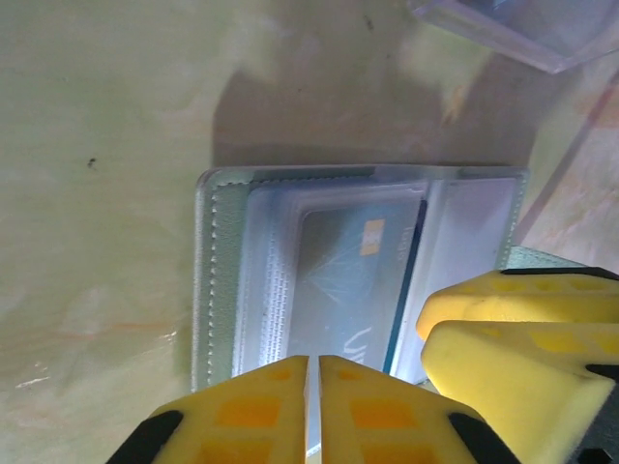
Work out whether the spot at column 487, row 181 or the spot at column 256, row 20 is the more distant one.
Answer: The spot at column 487, row 181
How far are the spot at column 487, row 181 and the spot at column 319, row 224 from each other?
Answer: 9.3 centimeters
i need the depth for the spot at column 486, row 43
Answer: 13.6 centimeters
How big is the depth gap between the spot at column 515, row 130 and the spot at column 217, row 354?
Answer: 6.4 centimeters
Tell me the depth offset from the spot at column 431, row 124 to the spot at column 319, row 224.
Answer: -3.1 centimeters
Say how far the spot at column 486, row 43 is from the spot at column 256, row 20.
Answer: 9.3 centimeters
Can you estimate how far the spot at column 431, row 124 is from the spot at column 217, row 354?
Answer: 10.3 centimeters
